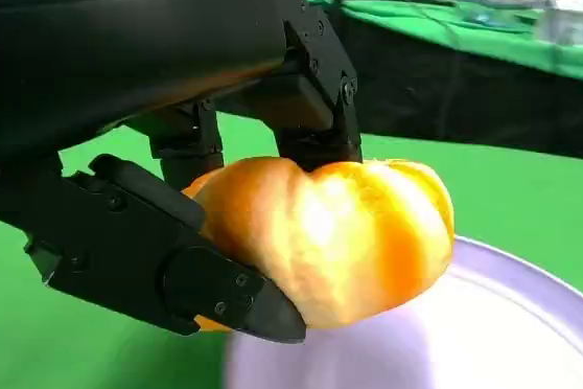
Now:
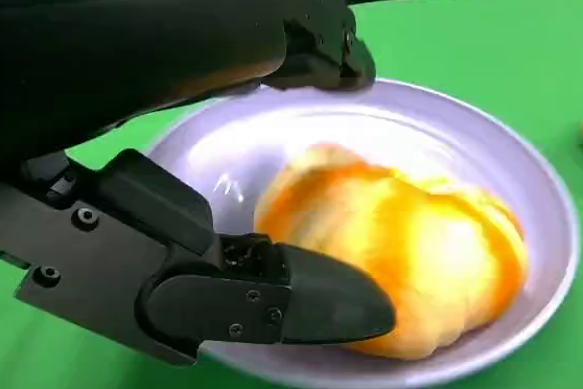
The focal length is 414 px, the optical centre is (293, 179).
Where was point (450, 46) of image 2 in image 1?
[569, 218]
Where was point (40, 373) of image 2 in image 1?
out of view
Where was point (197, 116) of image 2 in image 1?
hidden
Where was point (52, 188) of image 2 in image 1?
on the gripper
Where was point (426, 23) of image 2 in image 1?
[541, 184]
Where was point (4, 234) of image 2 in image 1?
on the gripper
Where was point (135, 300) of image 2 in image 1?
on the gripper
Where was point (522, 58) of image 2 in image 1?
out of view
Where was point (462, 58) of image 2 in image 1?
out of view
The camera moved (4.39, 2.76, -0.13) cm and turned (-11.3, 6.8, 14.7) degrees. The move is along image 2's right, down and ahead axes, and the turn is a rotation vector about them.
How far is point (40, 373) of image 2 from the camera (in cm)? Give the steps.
Match in image 1: out of view, so can't triangulate
Depth ≈ 14.9 cm
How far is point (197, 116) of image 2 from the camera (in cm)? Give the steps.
Match in image 1: hidden, so can't triangulate
Depth ≈ 24.0 cm
